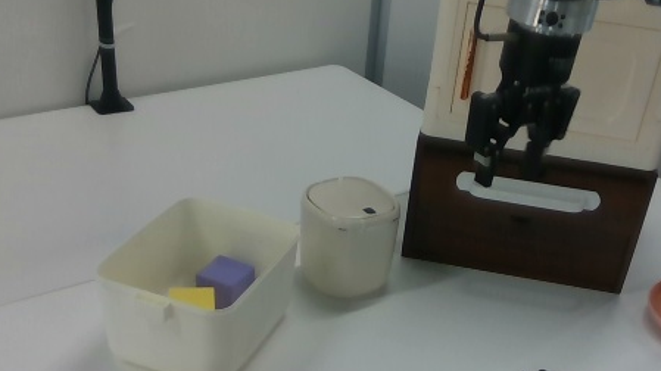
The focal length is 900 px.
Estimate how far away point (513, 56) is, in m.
0.903
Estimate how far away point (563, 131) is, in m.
0.994
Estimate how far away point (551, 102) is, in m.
0.944
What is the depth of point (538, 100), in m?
0.944
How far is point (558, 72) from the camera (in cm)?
90.0
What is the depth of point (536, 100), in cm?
94.2
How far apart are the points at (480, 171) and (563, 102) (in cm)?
12.0
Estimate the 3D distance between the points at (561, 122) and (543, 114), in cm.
4.5
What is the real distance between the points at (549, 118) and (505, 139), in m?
0.058
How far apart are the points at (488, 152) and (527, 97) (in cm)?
6.9
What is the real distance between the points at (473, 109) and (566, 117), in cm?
12.5
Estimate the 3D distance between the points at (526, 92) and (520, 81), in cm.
1.7
